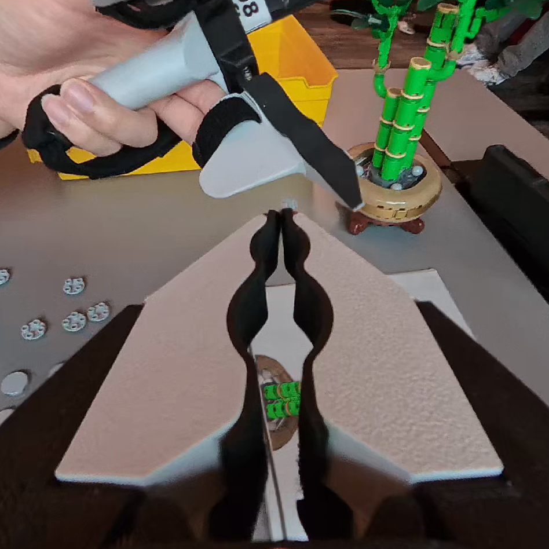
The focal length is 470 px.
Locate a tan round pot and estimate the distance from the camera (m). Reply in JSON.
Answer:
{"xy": [393, 189], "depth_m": 0.395}

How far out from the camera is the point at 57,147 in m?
0.22

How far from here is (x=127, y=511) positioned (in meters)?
0.06

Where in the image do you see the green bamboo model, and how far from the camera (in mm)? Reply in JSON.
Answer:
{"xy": [411, 114], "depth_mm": 361}

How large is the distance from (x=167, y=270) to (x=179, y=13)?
22.9 centimetres

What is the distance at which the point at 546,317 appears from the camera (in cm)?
37.2

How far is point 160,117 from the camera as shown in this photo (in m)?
0.25

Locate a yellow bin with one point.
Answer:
(291, 72)

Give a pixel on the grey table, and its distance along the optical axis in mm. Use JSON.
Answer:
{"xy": [152, 240], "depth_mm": 414}

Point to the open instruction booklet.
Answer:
[423,291]

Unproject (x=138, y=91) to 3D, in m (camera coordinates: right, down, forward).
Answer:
(-0.063, -0.087, 0.216)

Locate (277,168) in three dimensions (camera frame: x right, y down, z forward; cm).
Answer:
(0.2, -4.9, 20.8)

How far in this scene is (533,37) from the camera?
2.16 meters

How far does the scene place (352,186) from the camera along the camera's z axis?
7.36 inches

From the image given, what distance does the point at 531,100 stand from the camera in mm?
2344

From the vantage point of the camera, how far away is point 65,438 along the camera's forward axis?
0.07 metres
